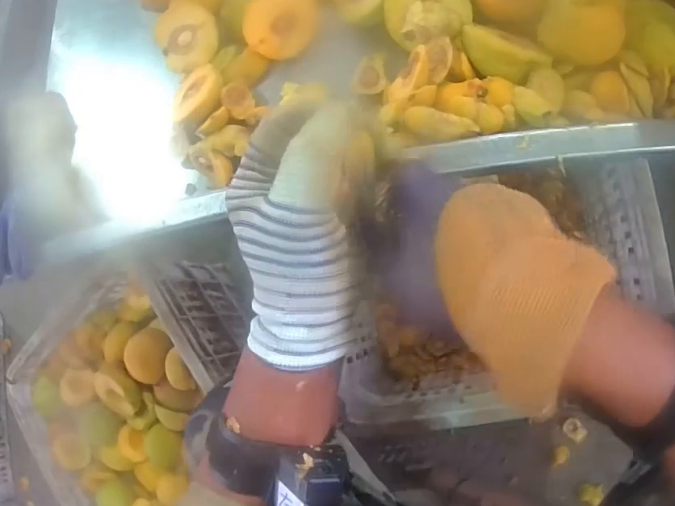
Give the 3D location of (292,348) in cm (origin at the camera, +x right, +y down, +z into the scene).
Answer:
(-2.2, 4.7, 23.8)

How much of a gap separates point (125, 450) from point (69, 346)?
169 millimetres

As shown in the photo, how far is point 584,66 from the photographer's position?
0.939ft

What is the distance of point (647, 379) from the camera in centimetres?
18.2

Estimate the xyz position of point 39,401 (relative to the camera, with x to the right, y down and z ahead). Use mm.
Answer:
(-474, 218, 655)

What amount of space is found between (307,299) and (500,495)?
0.609 metres

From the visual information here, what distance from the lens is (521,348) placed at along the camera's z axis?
7.66 inches

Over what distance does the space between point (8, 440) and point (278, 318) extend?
1205mm

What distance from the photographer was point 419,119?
29.7 centimetres

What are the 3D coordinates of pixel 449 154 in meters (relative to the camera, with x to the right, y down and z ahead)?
(0.064, -0.058, 0.279)

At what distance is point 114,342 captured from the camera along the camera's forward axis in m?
0.598

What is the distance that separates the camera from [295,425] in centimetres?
24.9

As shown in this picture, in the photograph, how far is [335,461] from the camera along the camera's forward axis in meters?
0.220

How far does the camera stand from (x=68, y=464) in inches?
25.31

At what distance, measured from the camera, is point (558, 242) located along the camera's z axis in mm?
211
